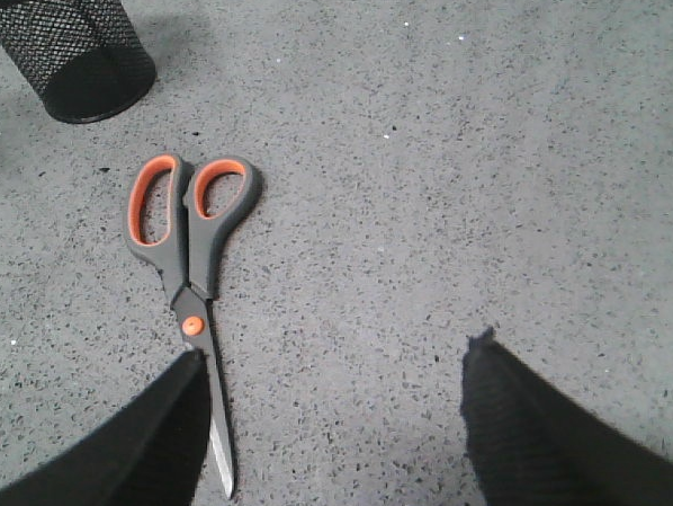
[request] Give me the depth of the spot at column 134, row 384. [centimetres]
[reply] 27
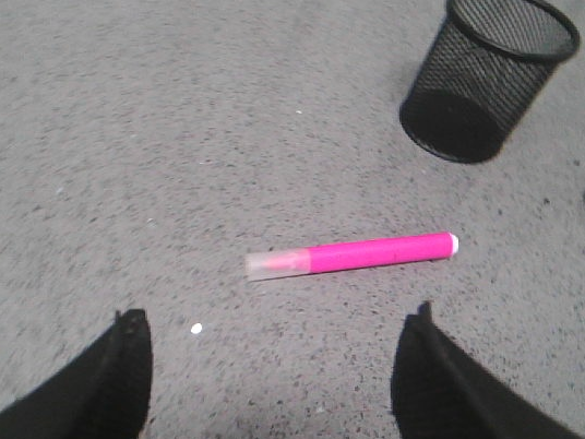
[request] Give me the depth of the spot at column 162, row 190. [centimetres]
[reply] 33
